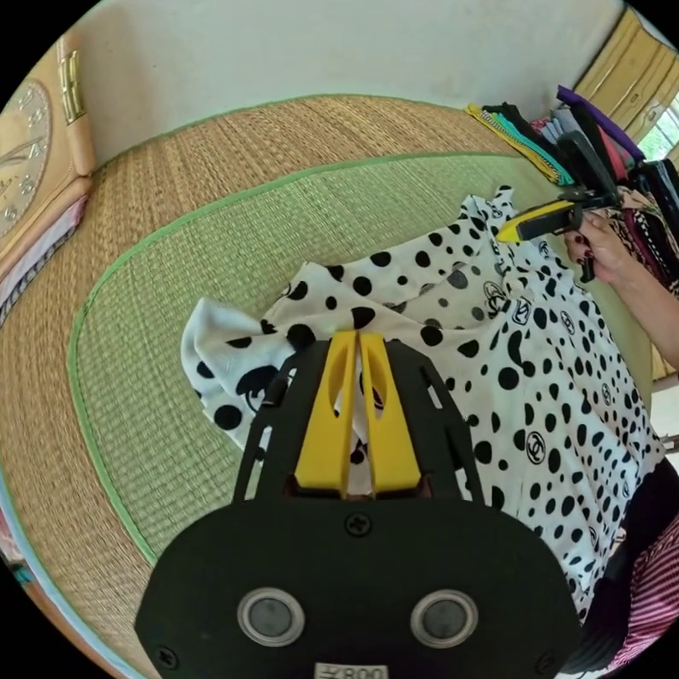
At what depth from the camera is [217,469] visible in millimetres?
156

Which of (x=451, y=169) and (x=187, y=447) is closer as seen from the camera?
(x=187, y=447)

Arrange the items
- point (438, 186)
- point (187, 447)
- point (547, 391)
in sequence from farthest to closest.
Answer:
point (438, 186), point (547, 391), point (187, 447)

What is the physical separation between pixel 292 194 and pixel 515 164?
0.642 m

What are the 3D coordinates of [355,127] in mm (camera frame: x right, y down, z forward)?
(20, -379, 332)

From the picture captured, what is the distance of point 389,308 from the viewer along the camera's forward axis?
21.7 centimetres

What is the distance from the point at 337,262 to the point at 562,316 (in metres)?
0.345

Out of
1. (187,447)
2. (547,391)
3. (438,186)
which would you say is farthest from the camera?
(438,186)

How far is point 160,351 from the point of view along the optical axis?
0.177 m

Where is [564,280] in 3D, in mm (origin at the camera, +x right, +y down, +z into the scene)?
(372, -102, 284)

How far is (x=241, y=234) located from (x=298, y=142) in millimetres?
203

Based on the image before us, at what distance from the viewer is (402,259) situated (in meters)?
0.234

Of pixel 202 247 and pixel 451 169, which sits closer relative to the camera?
pixel 202 247

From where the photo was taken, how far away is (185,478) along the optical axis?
5.88 inches

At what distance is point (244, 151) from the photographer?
270mm

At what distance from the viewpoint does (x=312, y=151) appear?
0.288 metres

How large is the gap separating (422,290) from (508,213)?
0.815ft

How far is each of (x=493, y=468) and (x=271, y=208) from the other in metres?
0.351

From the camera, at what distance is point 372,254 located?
22.9 centimetres

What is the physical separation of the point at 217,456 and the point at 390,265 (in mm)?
226

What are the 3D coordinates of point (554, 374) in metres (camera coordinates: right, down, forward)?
(0.266, 0.043, 0.223)

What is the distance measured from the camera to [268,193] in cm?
24.7

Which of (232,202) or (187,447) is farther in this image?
(232,202)
